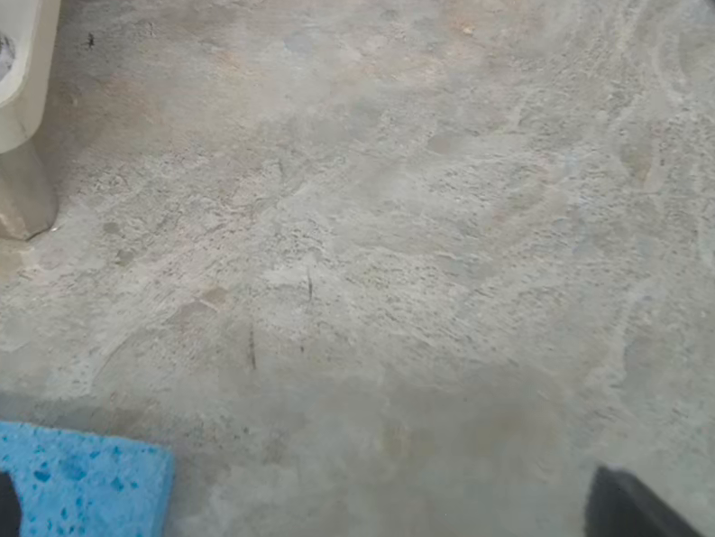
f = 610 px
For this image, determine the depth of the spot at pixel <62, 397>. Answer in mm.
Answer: 181 millimeters
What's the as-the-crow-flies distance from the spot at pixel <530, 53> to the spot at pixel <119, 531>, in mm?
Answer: 243 millimeters
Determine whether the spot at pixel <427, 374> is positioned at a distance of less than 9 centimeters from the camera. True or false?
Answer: False
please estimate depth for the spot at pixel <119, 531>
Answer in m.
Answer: 0.15 meters
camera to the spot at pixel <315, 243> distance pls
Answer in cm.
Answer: 22 centimeters
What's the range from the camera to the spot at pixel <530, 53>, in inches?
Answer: 11 inches
